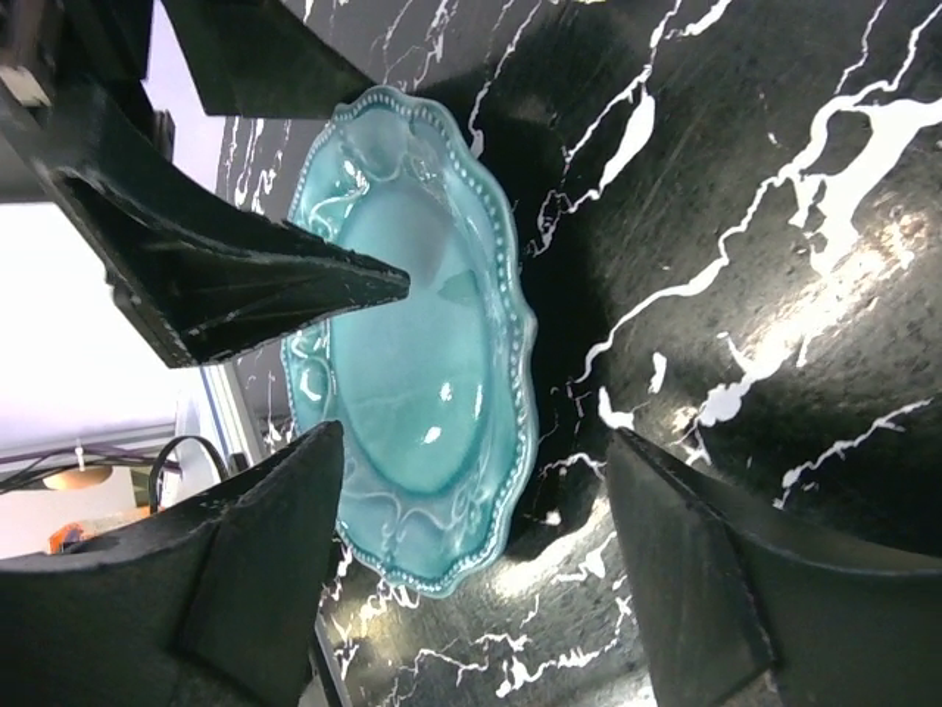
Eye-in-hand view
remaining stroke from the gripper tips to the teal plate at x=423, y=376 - 6.9 cm
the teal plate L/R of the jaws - left
